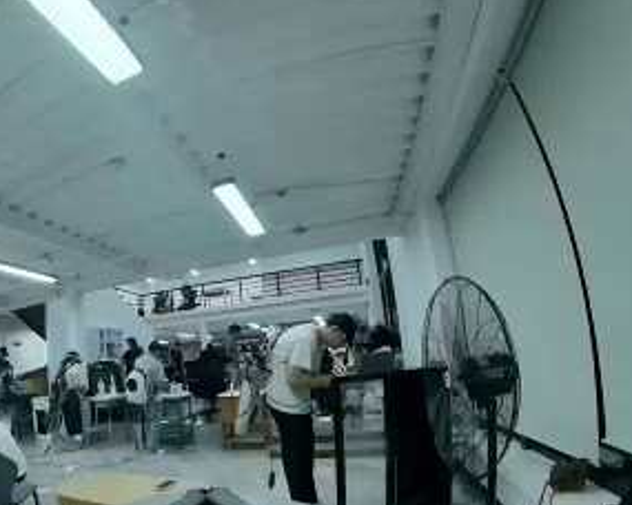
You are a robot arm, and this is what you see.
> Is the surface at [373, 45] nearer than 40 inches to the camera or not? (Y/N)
N
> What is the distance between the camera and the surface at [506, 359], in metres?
About 1.254 metres
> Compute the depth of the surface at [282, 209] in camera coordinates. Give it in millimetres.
About 4275 millimetres
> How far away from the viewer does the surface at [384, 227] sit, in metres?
About 4.981 metres
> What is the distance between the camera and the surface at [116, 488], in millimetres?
About 1468 millimetres
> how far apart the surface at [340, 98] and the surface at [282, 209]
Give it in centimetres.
About 188.9 centimetres
